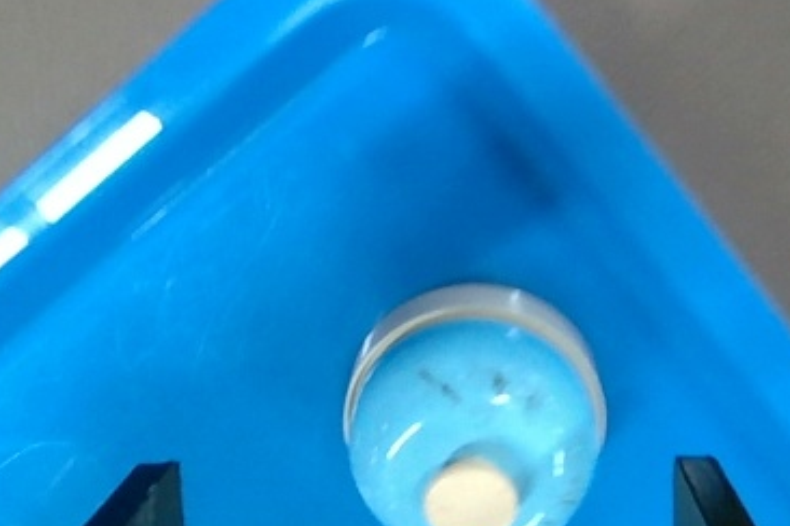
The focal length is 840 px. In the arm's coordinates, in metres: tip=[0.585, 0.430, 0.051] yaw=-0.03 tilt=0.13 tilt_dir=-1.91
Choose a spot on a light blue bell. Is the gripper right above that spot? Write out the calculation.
Light blue bell: at (480, 417)
Spot straight below the gripper: (435, 421)
Gap right in the image ≈ 0.010 m
Gap up in the image ≈ 0.001 m
Image right, in the arm's axes = (cos(yaw), sin(yaw)) = (cos(-0.03), sin(-0.03)) = (1.000, -0.030)
Image up, in the arm's axes = (-sin(yaw), cos(yaw)) = (0.030, 1.000)
Move = gap right * image right + gap up * image up = 0.010 * (1.000, -0.030) + 0.001 * (0.030, 1.000) = (0.010, 0.001) m
Goal = tip + move = (0.585, 0.430) + (0.010, 0.001) = (0.595, 0.431) m
Distance to move = sqrt(0.010^2 + 0.001^2) = 0.010 m
Lined up (within 0.02 m)? 0.010 < 0.02, so yes
